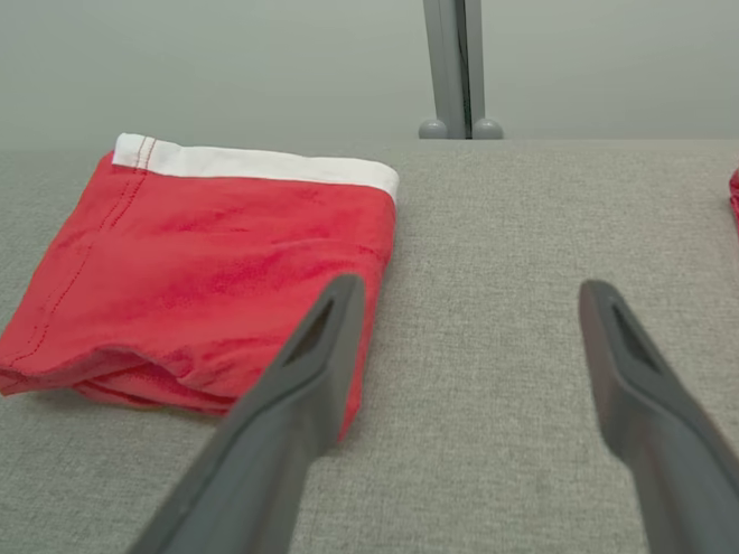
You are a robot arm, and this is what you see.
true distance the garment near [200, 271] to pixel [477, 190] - 17.4 centimeters
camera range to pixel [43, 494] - 23.2 centimeters
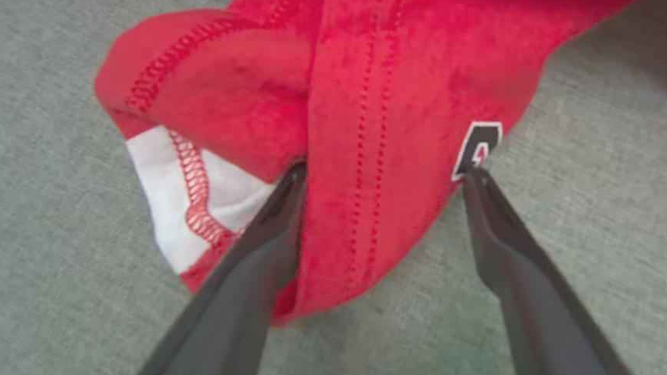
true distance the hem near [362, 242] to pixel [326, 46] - 4.8 centimeters
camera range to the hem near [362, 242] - 9.2 centimeters
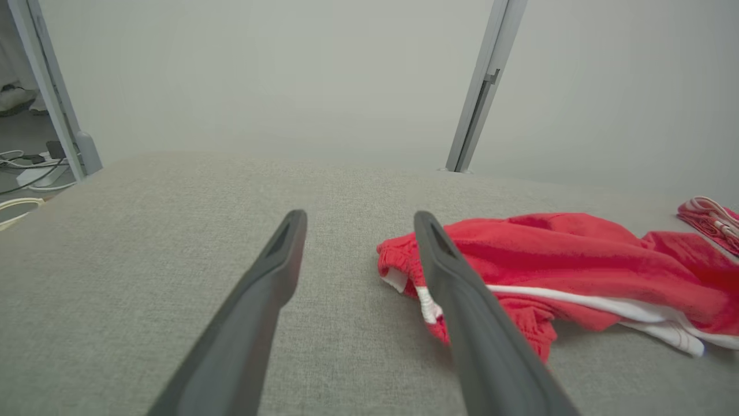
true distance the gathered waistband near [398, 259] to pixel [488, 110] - 63.2 centimeters
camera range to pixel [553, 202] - 39.9 centimeters
